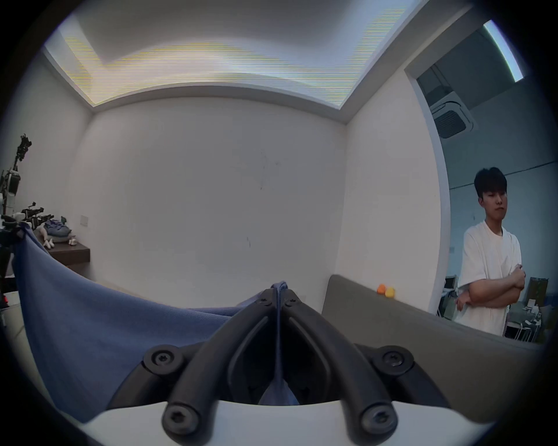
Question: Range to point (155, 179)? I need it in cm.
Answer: 102.5cm

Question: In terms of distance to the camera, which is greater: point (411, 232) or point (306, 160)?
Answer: point (306, 160)

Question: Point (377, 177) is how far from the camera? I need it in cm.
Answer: 86.0cm

